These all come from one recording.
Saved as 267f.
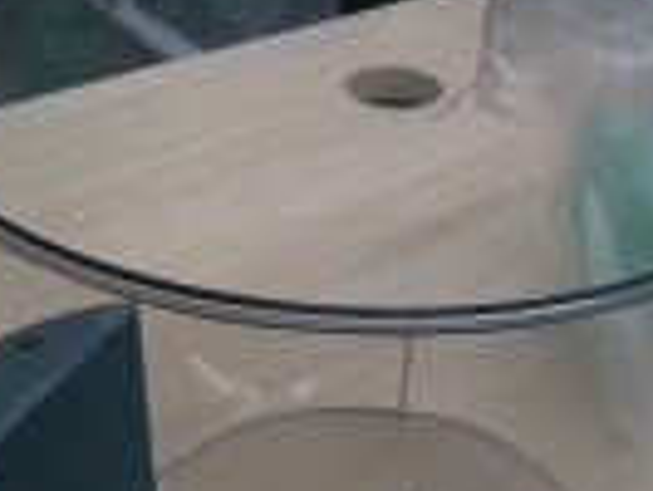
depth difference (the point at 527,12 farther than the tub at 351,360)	11.1 centimetres.
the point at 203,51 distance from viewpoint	25.5 centimetres.
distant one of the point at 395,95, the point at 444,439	The point at 395,95.
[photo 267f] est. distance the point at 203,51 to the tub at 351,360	13.2 centimetres.
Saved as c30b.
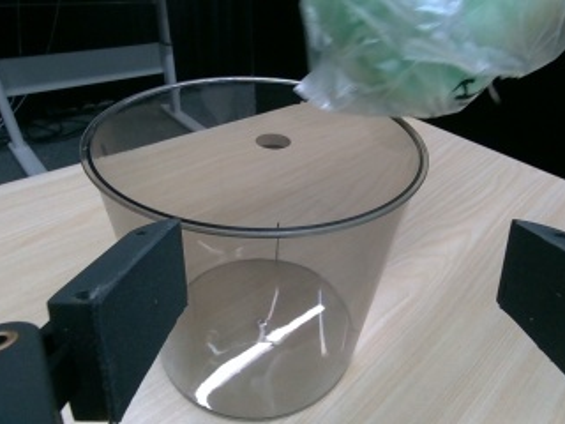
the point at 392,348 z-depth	27.7 centimetres.
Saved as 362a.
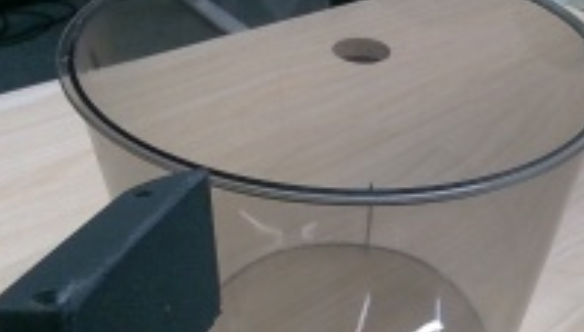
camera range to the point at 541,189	15.1 centimetres.
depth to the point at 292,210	14.3 centimetres.
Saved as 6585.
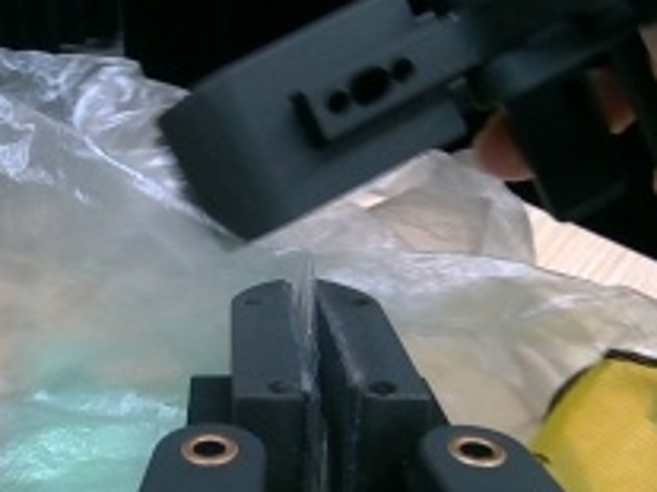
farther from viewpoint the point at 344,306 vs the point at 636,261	The point at 636,261.
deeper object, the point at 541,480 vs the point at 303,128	The point at 303,128.
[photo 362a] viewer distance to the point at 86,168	41.4 centimetres.
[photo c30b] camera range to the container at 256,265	14.6 centimetres.
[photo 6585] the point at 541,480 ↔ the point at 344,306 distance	4.1 centimetres.
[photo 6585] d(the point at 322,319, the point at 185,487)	4.0 centimetres.
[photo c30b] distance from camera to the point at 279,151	26.0 centimetres.
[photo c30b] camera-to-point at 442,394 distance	24.9 centimetres.
